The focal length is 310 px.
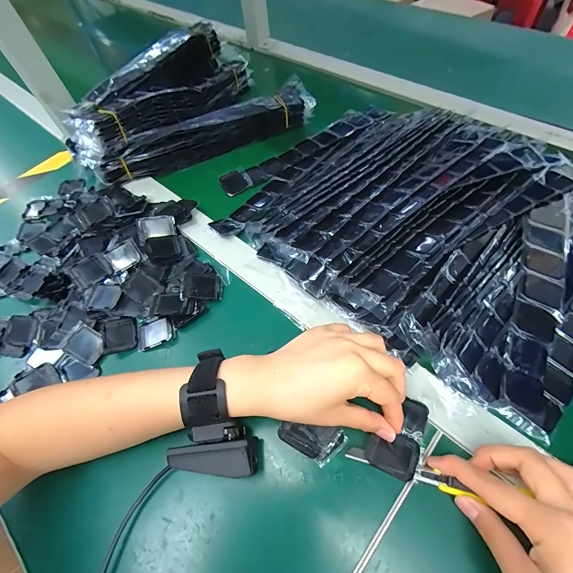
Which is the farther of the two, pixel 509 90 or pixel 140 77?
pixel 509 90

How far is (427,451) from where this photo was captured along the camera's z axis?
263mm

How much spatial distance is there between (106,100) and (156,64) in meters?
0.109

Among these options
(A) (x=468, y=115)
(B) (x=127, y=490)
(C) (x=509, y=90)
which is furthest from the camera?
(C) (x=509, y=90)

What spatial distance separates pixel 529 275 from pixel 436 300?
0.099 metres

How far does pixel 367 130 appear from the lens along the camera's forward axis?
48.9 cm

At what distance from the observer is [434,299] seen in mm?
308

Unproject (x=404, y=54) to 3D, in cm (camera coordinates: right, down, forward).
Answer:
(25.0, -49.1, 65.0)

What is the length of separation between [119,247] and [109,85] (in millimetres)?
258

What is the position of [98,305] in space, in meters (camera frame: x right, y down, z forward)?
(-0.211, 0.021, 0.345)

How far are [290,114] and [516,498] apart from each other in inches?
21.21

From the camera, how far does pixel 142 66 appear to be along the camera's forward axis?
484 millimetres

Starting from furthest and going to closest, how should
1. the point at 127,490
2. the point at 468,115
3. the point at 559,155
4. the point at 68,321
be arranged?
1. the point at 468,115
2. the point at 559,155
3. the point at 68,321
4. the point at 127,490

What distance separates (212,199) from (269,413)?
0.375m

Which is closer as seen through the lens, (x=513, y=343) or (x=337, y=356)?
(x=337, y=356)

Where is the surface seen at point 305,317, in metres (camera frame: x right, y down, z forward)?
(0.021, 0.034, 0.335)

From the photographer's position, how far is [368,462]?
258mm

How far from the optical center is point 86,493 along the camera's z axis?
0.883ft

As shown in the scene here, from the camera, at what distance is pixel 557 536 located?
178 millimetres

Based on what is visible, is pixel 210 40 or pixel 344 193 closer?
pixel 344 193

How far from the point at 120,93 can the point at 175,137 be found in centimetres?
10.4

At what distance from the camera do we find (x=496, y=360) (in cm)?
28.3

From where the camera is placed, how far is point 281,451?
0.271 m
